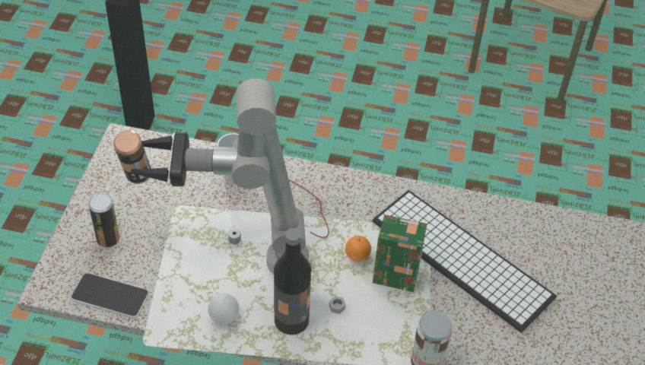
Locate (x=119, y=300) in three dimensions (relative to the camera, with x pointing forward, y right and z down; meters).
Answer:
(2.131, -0.442, 0.257)

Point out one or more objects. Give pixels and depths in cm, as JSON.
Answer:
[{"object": "jar", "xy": [431, 339], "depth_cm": 193.8}, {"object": "keyboard", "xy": [473, 265], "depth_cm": 221.5}]

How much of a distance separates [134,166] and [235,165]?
7.81 inches

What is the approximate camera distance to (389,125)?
12.530ft

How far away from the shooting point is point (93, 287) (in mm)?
2151

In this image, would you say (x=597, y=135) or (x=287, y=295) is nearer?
(x=287, y=295)

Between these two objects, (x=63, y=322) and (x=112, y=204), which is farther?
(x=63, y=322)

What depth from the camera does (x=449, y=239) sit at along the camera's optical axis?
2.260m

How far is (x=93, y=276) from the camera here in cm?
217.1

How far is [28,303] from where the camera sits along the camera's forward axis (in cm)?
212.8

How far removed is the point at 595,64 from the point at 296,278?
8.357ft

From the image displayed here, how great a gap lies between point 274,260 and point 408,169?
5.134ft

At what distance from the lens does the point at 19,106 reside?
3816 millimetres

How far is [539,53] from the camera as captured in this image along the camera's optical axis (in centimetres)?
412.7

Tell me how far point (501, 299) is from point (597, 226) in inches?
13.57

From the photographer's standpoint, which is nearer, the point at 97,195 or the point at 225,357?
the point at 97,195

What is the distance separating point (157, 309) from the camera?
2.129 metres

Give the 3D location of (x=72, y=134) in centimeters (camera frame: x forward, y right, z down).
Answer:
(373.0, -95.1, -18.4)
